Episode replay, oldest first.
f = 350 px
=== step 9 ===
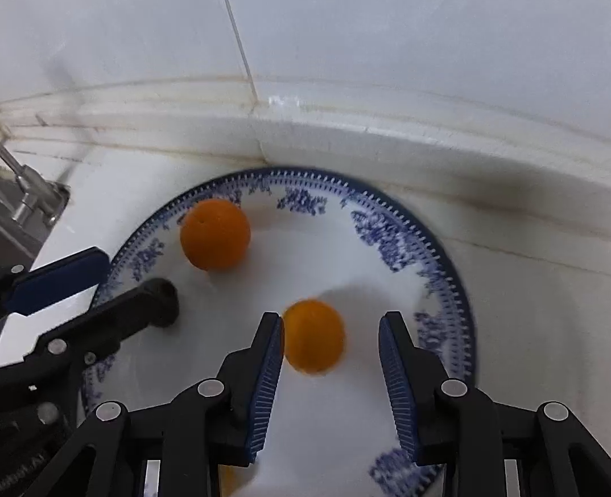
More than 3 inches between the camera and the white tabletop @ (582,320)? yes
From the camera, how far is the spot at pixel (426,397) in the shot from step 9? 2.8 inches
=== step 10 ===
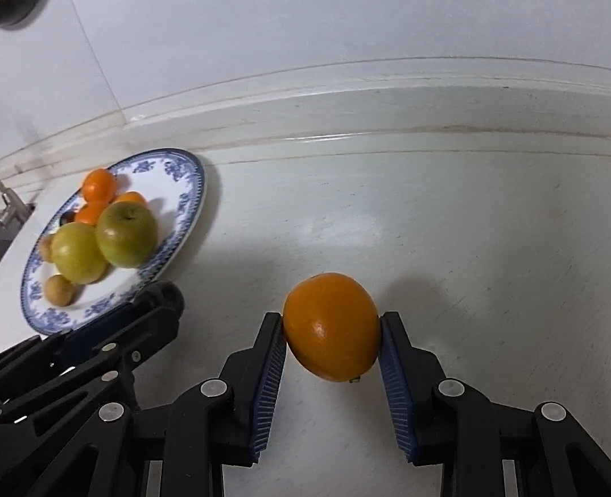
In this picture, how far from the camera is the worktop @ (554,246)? 7.0 inches
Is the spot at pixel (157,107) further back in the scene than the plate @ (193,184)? yes
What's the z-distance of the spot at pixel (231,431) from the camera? 2.8 inches
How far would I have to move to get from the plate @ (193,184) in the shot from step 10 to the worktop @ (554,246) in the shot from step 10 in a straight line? 10.9 inches
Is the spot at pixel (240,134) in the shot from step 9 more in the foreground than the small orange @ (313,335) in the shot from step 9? no
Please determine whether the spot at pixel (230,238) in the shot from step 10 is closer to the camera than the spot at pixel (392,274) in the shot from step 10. no
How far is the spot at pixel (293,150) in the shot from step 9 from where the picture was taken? 8.6 inches
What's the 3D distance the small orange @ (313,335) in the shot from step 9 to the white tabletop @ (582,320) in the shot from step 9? 6.0 inches
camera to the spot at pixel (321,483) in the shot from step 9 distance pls 5.3 inches
